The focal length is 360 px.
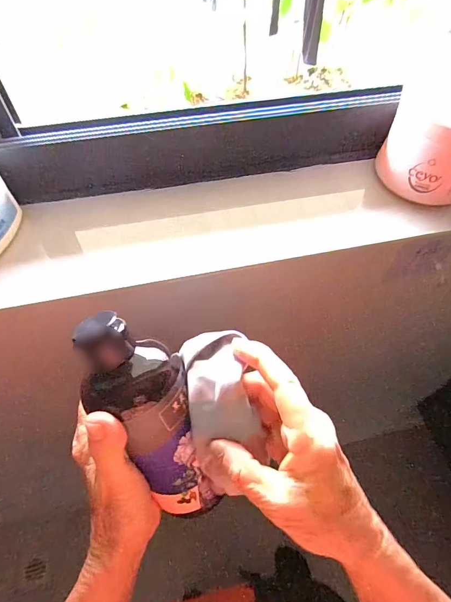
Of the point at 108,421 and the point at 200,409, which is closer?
the point at 108,421

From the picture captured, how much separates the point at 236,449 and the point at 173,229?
238mm

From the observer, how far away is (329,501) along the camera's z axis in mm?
203

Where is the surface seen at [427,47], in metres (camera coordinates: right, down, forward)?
(0.295, -0.369, 0.533)

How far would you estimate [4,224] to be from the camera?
324 mm

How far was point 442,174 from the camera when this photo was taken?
336 mm

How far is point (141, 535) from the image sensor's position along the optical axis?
24.5cm

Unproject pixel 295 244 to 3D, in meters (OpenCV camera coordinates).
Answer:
(0.068, -0.055, 0.352)

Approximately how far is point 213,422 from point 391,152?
315mm

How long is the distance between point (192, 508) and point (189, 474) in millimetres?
32

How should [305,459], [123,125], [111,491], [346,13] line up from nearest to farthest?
[305,459], [111,491], [123,125], [346,13]

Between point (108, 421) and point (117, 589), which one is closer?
point (108, 421)

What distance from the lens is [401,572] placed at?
0.219 m

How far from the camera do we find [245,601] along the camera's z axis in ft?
1.253

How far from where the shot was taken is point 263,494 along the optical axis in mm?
211

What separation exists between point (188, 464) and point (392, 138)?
356 millimetres

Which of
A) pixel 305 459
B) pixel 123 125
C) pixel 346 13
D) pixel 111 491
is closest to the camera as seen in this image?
pixel 305 459

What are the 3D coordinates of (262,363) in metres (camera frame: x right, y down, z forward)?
(0.023, 0.039, 0.225)

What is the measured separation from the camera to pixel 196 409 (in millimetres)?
237

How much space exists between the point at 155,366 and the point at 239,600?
1.044 ft

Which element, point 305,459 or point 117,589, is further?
point 117,589

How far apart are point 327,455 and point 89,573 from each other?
0.179 meters

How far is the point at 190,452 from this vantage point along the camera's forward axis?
249 mm
